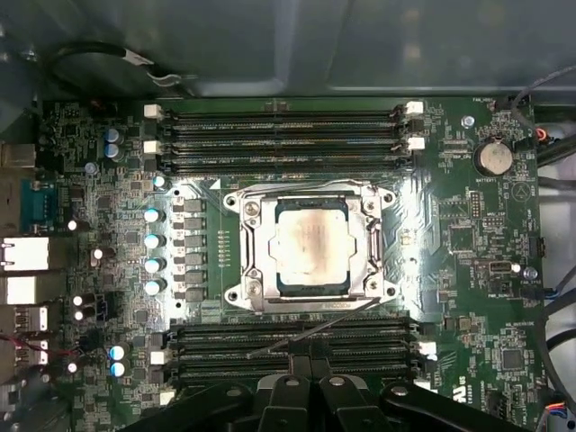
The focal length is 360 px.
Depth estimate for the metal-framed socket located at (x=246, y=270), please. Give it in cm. 20.9 centimeters or so.
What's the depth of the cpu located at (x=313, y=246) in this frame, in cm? It's roughly 20.7 centimeters from the lens.
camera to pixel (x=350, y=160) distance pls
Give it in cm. Maybe 21.6 centimeters.
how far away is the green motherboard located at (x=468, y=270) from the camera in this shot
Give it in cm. The camera is 21.8 centimeters from the green motherboard located at (x=468, y=270).
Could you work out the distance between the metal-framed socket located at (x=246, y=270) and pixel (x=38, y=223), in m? Estimated: 0.123 meters.
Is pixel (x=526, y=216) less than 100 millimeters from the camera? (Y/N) N
